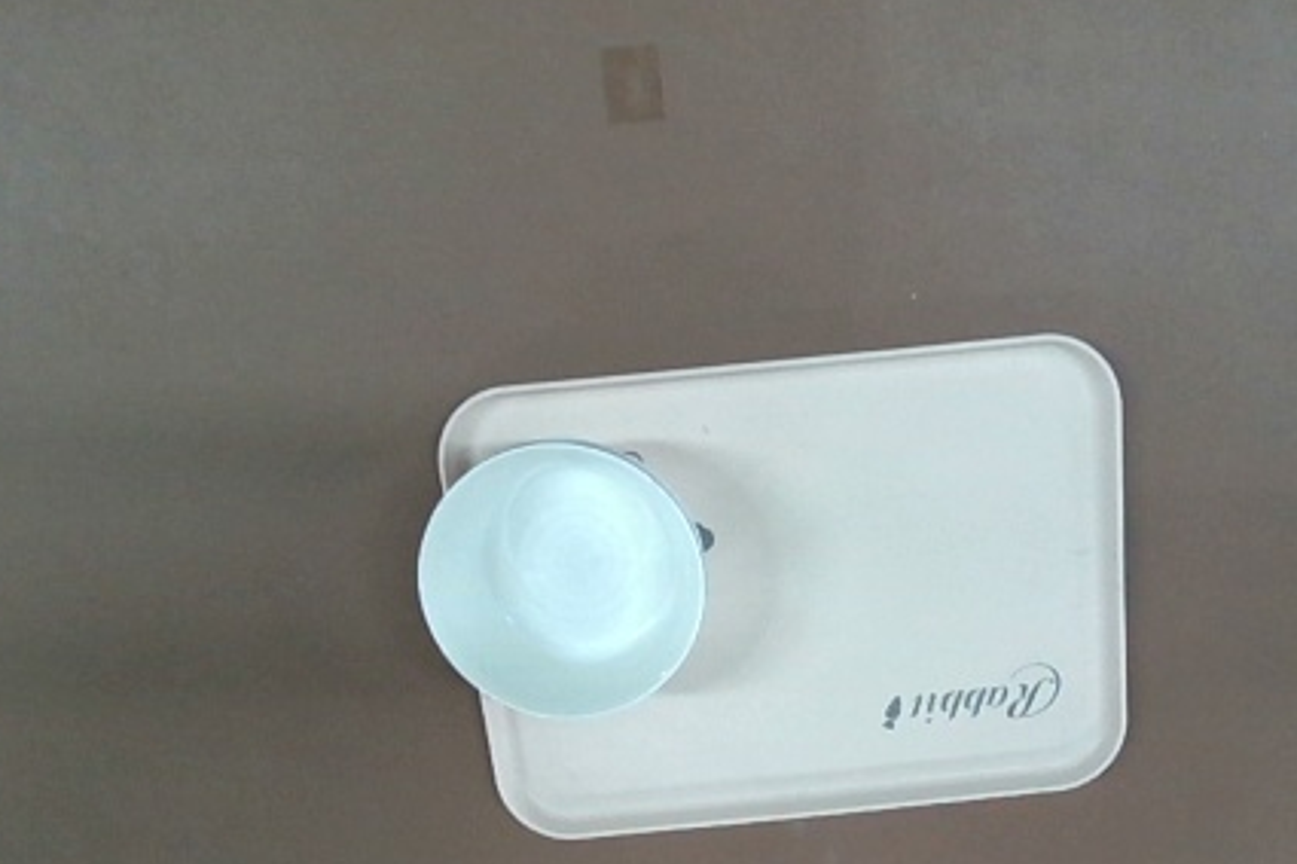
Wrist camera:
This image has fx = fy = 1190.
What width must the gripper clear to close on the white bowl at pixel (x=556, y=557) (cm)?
11.9 cm
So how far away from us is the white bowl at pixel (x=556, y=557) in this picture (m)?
0.533 m
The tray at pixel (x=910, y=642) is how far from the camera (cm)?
56.7 cm
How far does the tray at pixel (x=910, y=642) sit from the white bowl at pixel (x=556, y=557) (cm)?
17.1 cm
